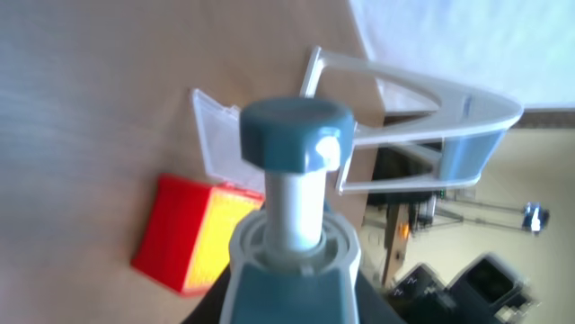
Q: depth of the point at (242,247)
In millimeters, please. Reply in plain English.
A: Roughly 71 mm from the viewpoint.
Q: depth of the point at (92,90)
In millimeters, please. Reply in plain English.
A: Roughly 194 mm from the viewpoint.
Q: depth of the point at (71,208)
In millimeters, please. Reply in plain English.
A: Roughly 192 mm from the viewpoint.
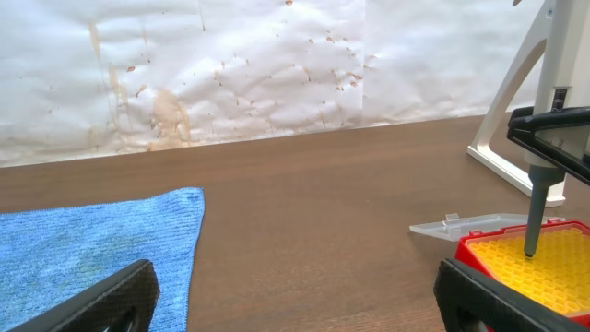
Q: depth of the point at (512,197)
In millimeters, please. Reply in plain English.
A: Roughly 409 mm from the viewpoint.
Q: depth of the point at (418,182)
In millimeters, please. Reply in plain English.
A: Roughly 455 mm from the viewpoint.
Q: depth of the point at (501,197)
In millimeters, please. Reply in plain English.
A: Roughly 410 mm from the viewpoint.
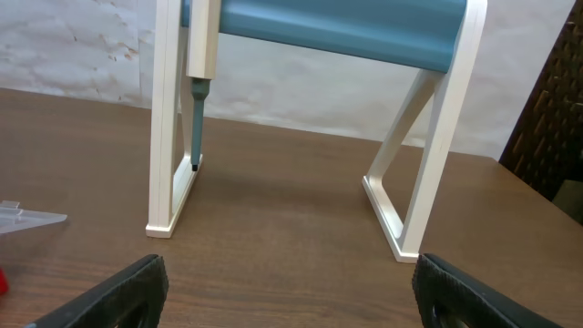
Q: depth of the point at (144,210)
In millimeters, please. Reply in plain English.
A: Roughly 353 mm from the viewpoint.
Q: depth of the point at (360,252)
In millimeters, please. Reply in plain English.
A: Roughly 356 mm from the viewpoint.
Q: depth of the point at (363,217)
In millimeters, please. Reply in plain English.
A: Roughly 417 mm from the viewpoint.
